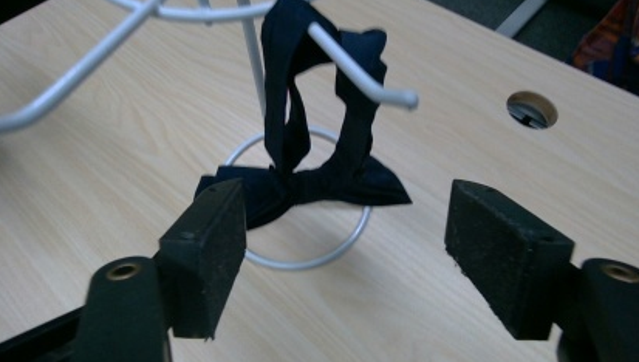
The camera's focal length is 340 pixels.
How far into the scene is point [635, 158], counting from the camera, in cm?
Somewhere near 31.4cm.
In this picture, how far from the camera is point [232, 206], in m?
About 0.087m from the camera.
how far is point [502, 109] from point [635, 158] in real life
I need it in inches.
approx 4.9in
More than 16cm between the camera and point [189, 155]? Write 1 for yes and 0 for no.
1
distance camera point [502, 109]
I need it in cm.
Its depth is about 34.2cm.
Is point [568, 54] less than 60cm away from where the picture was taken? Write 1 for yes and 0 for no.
0
